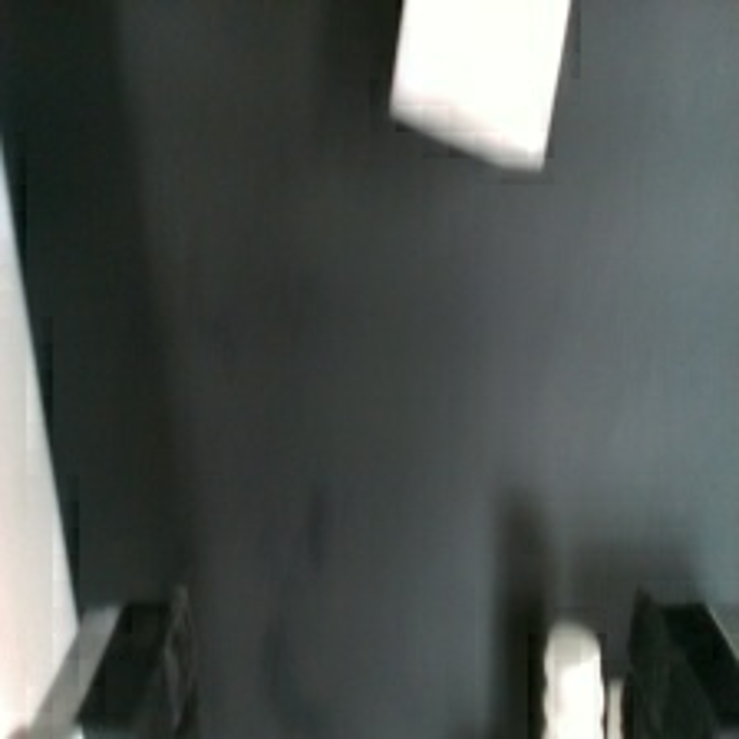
The estimated depth of pixel x=516, y=569 from the camera is 15 centimetres.
In the real scene, pixel x=697, y=516 and pixel x=470, y=348 are separated by 7 centimetres, point to point.
Pixel x=169, y=486 has a depth from the camera of 14 centimetres.
In the real scene, pixel x=414, y=291 and pixel x=278, y=41 are separated by 5 centimetres, point to point.
In camera coordinates, pixel x=697, y=516 has a depth of 14 centimetres.
The scene depth at pixel x=278, y=41 is 13 centimetres.
The straight-line distance between pixel x=516, y=569 and pixel x=74, y=608 is 12 centimetres.
The camera is separated from pixel x=74, y=608 by 15 centimetres.
